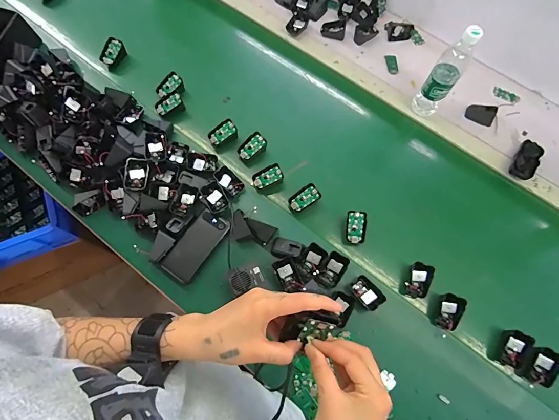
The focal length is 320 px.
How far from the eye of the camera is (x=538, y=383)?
0.613 m

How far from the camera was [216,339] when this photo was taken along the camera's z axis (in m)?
0.332

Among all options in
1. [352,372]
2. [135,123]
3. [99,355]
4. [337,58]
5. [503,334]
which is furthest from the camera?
[337,58]

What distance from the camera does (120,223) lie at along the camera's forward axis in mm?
707

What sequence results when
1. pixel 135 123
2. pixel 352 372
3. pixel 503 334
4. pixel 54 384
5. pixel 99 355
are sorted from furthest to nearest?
pixel 135 123
pixel 503 334
pixel 99 355
pixel 352 372
pixel 54 384

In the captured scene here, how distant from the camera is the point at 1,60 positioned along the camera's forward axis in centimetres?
75.8

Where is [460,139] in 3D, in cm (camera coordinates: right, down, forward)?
(45.5, -17.7, 80.8)

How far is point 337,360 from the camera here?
1.084 ft

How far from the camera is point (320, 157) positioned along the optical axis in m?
0.873

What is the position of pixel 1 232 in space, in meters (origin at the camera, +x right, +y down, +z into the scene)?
(-0.854, 0.069, 0.989)

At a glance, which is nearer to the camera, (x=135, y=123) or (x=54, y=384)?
(x=54, y=384)

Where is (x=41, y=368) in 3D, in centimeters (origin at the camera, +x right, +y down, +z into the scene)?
(-19.0, 12.6, 25.6)

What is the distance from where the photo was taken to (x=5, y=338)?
29.9 centimetres

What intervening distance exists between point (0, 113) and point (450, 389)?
43.89 inches

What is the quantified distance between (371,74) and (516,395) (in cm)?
80.5

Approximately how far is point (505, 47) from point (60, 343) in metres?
1.188

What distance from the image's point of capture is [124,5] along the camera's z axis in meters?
1.022

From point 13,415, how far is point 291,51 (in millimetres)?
915

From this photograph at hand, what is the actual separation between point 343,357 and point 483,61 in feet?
3.241

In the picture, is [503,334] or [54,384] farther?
[503,334]

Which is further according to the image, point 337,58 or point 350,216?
point 337,58

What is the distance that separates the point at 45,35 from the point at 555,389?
144.6 cm

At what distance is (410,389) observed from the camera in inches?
24.08
